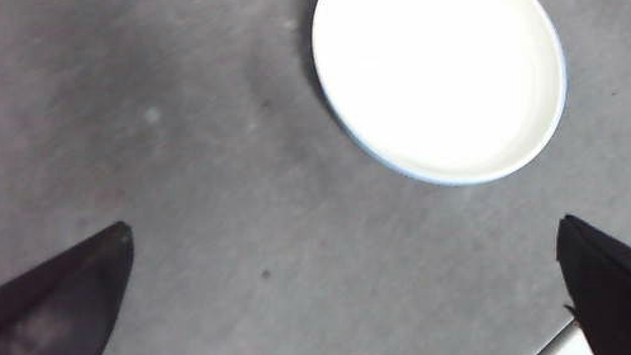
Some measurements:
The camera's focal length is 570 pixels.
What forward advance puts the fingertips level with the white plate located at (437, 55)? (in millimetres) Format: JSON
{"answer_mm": 337}

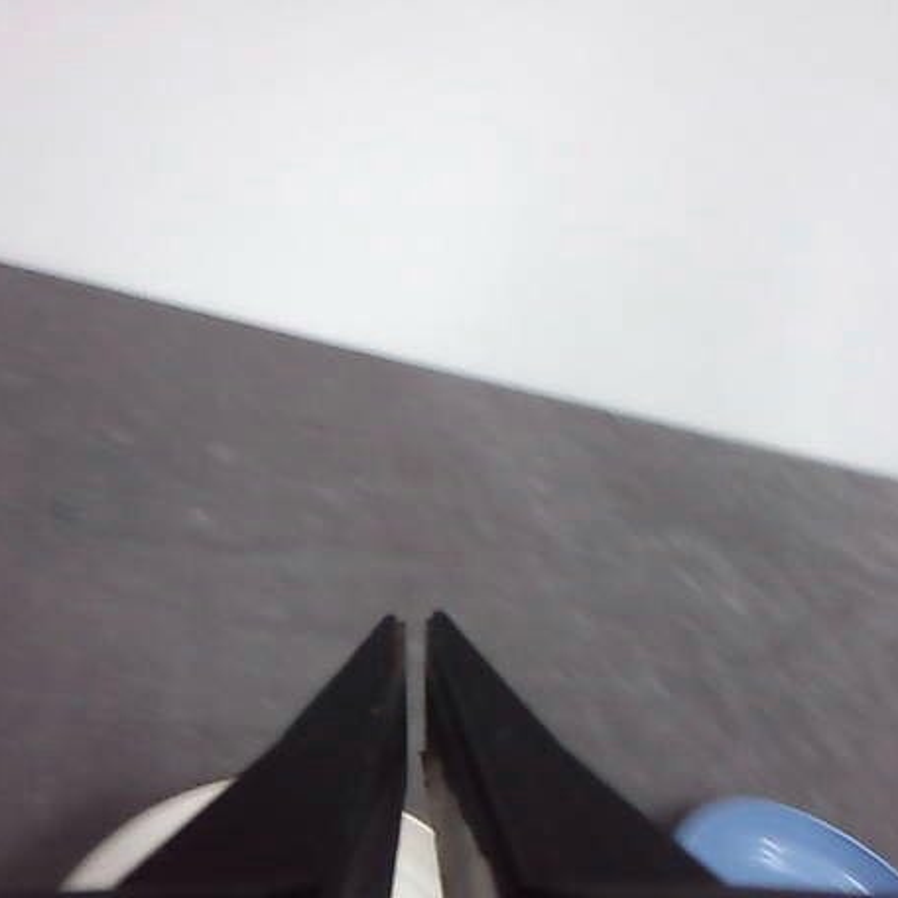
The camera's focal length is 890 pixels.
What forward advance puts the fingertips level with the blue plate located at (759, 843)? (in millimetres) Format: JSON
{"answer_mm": 264}

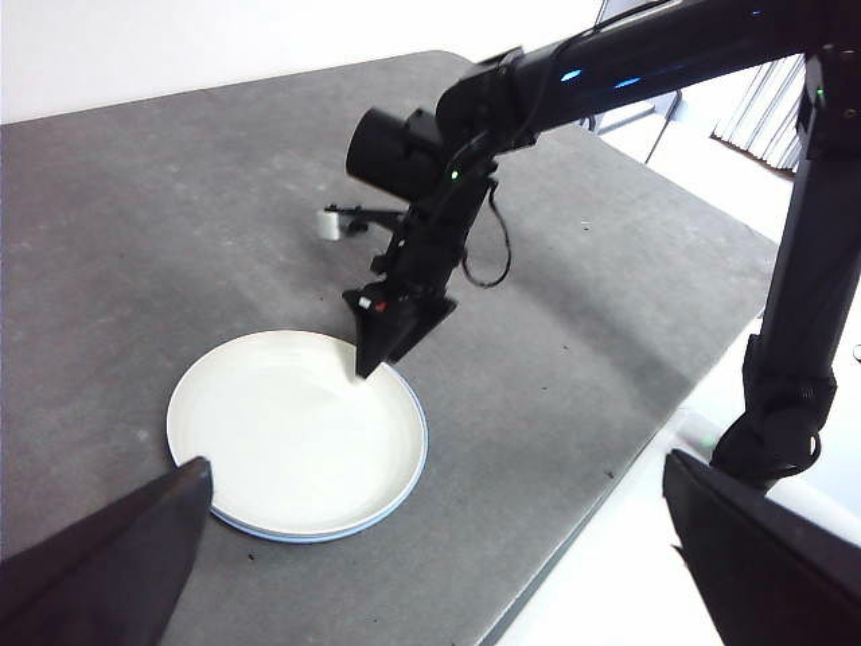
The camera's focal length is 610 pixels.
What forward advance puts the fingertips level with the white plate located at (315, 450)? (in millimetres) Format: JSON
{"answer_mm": 340}

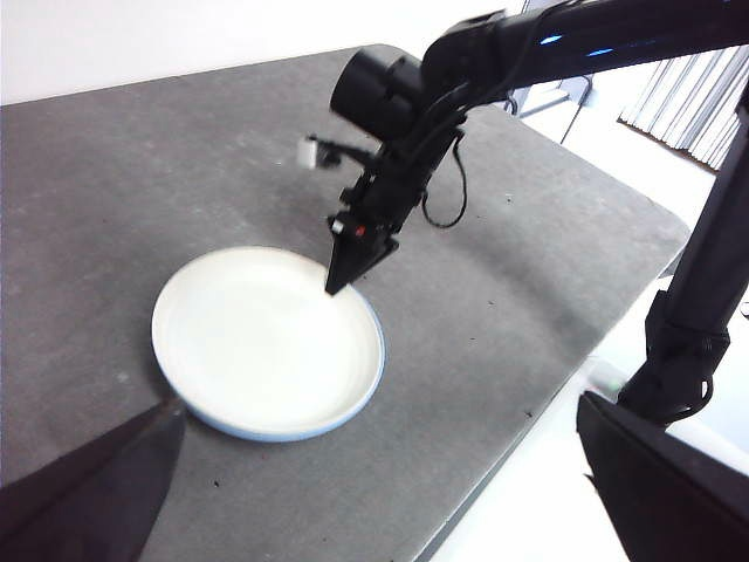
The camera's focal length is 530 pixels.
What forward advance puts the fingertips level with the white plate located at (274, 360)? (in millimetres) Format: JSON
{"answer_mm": 350}

